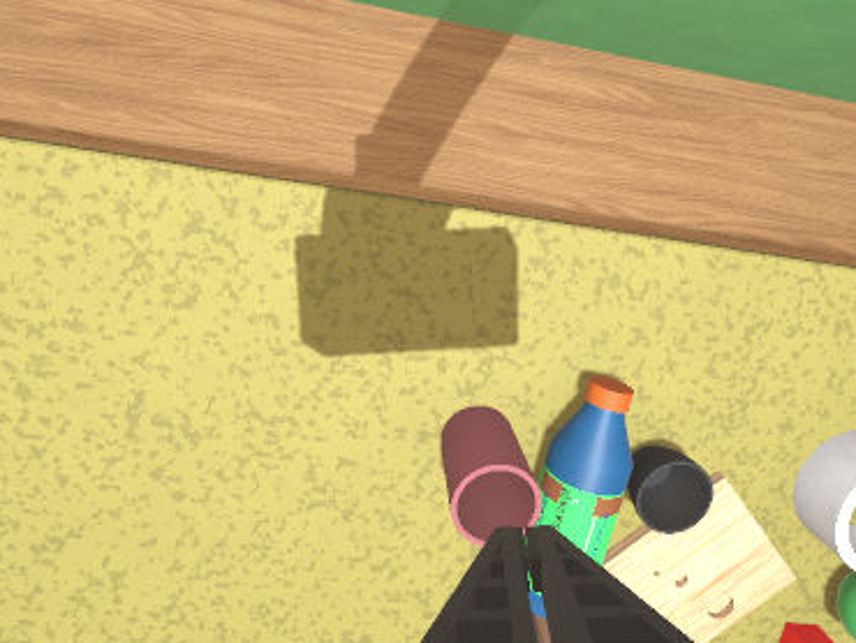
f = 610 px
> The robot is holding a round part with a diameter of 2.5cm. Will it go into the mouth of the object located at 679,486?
Yep
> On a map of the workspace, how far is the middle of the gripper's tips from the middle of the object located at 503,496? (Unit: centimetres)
11.0cm
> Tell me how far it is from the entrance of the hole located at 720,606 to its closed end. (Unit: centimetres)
0.6cm
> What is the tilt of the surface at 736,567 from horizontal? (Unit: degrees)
0°
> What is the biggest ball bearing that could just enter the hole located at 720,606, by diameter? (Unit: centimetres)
2.2cm
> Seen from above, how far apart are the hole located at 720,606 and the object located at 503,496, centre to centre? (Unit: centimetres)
24.4cm
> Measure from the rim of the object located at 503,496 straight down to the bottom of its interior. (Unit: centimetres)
7.7cm
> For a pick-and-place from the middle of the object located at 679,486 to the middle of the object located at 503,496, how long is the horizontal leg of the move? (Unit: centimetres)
13.3cm
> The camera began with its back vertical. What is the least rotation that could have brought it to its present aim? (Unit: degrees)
74°
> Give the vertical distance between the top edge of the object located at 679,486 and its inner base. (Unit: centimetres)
4.2cm
